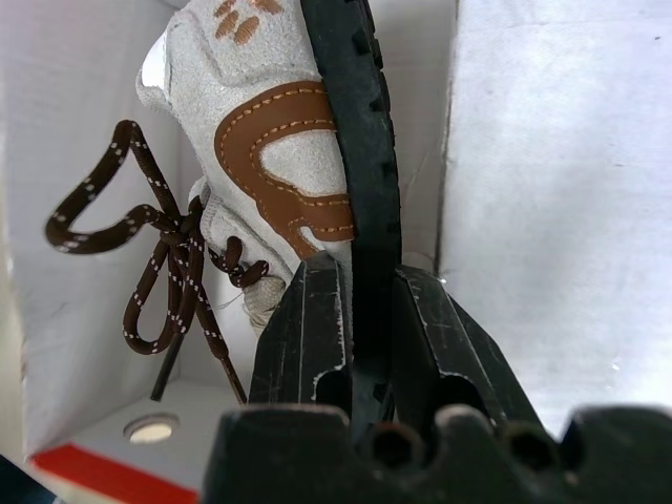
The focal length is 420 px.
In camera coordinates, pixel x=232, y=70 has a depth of 9.6 centimetres.
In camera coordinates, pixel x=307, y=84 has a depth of 9.1 centimetres.
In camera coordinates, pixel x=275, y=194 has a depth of 10.1 centimetres.
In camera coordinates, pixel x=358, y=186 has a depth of 9.3 centimetres.
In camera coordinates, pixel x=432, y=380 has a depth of 6.5 centimetres.
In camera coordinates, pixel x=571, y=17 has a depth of 12.3 centimetres.
